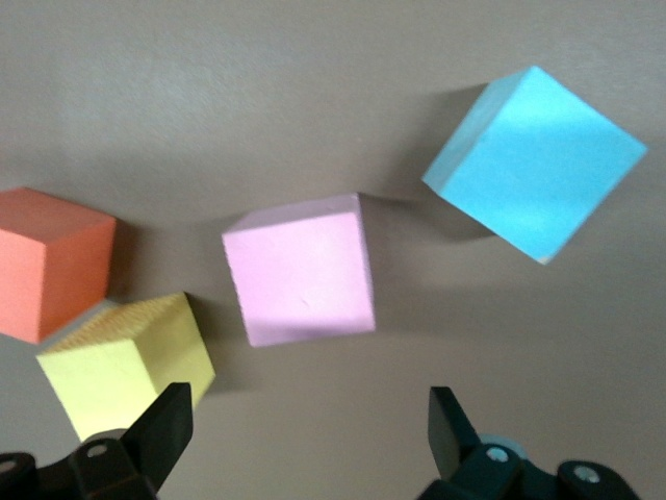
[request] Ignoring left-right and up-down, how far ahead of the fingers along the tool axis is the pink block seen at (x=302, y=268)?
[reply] About 1 inch
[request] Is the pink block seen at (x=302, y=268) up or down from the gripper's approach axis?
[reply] Up
